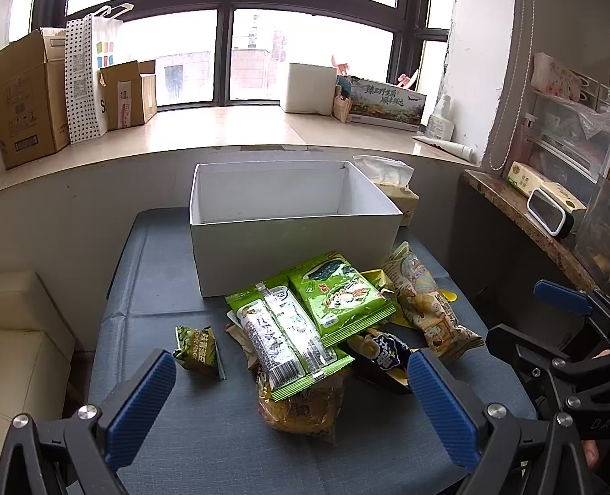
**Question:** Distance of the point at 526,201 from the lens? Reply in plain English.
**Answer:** The distance between the lens and the point at 526,201 is 61.2 cm.

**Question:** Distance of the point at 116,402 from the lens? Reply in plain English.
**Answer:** The distance between the lens and the point at 116,402 is 6.4 cm.

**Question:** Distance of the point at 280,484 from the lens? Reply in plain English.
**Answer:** The distance between the lens and the point at 280,484 is 19.5 cm.

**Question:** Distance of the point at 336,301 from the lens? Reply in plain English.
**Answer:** The distance between the lens and the point at 336,301 is 28.3 cm.

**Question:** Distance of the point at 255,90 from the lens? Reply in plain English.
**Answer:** The distance between the lens and the point at 255,90 is 97.6 cm.

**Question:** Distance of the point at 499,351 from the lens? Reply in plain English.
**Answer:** The distance between the lens and the point at 499,351 is 12.2 cm.

